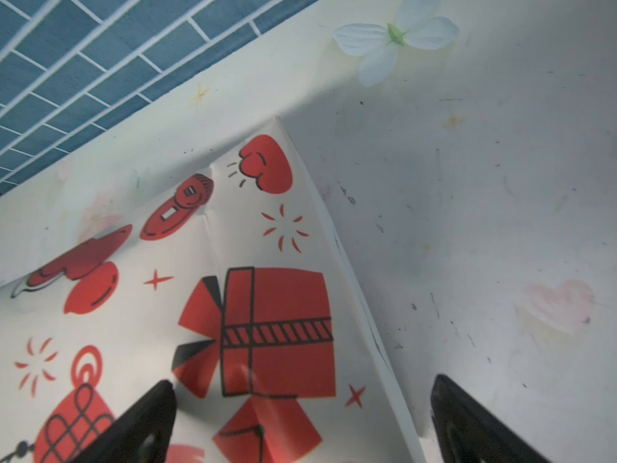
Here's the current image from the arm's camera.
> What's the extra depth of the surface at x=69, y=140 beyond the surface at x=549, y=127?
A) 0.289 metres B) 0.461 metres C) 0.182 metres
A
> what depth is the surface at x=2, y=78 at
A) 0.241 metres B) 0.359 metres
B
> Determine whether the surface at x=138, y=168 is positioned farther from the camera than the surface at x=451, y=250.
A) No B) Yes
B
